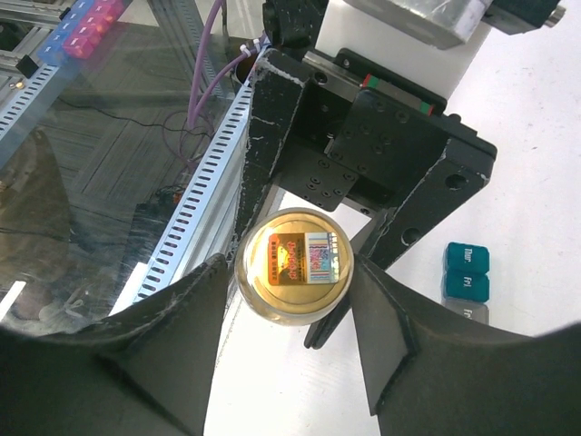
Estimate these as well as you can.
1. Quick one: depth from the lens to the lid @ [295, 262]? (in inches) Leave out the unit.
4.8
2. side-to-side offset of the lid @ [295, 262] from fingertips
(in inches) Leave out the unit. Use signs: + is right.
0.1
